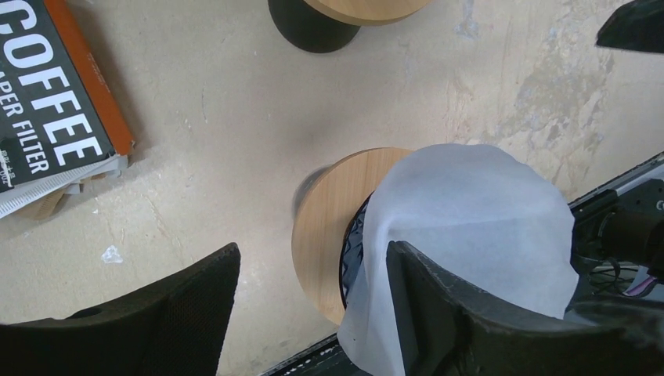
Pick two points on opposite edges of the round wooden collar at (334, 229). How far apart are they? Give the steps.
Physical size ~ 9.4 cm
Opposite edges: (307, 296), (367, 150)
Size in pixels = sqrt((367 - 307)**2 + (296 - 150)**2) = 158 px
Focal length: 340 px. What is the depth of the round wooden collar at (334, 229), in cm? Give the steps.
Distance from the camera = focal length * physical size / size in pixels = 340 * 9.4 / 158 = 20.2 cm
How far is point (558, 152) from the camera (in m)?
0.413
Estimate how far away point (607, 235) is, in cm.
41.8
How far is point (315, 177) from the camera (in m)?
0.338
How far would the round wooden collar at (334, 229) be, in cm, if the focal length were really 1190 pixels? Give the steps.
Distance from the camera = focal length * physical size / size in pixels = 1190 * 9.4 / 158 = 70.8 cm
